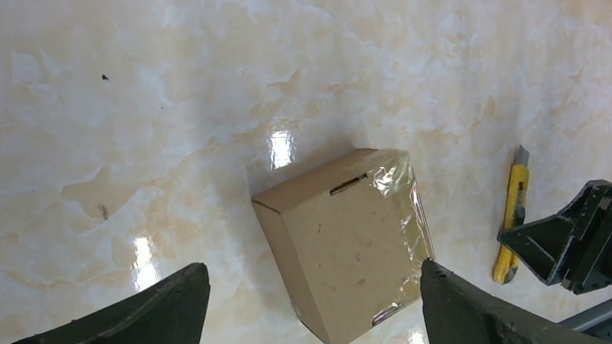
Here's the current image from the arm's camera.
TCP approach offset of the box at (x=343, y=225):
8.4 cm
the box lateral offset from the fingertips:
right by 2.0 cm
